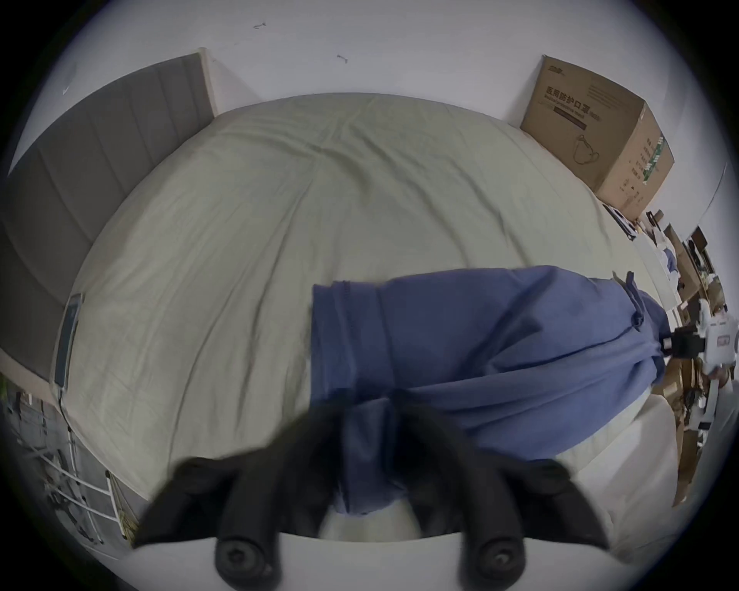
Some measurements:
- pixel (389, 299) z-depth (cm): 16.5
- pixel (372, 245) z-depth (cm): 19.9
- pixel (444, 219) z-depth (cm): 22.6
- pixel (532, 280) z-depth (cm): 18.8
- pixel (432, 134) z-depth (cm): 38.1
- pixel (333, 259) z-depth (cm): 18.7
